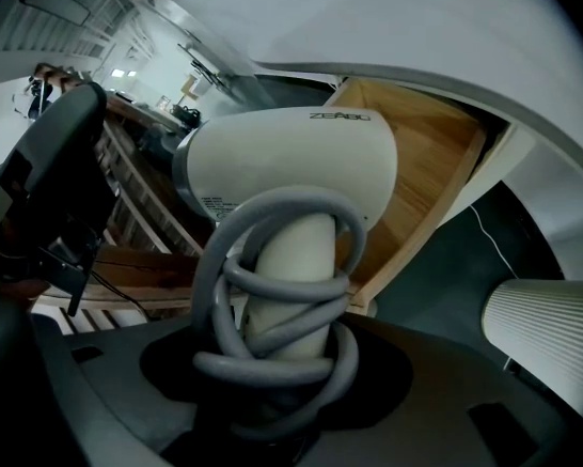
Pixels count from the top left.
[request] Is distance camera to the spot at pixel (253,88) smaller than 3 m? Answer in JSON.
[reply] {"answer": true}
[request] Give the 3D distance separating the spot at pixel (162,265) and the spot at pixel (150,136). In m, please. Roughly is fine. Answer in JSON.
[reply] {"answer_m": 1.35}
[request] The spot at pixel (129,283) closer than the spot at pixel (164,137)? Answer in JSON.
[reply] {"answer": true}
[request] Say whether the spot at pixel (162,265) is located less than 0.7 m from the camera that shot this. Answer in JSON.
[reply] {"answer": true}
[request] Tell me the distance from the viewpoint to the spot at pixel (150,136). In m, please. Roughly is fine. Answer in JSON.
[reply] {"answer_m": 0.96}
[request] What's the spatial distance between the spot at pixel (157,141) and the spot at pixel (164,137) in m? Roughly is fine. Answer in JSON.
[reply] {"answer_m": 0.12}
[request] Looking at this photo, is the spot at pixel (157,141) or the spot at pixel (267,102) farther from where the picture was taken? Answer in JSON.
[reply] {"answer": "spot at pixel (267,102)"}
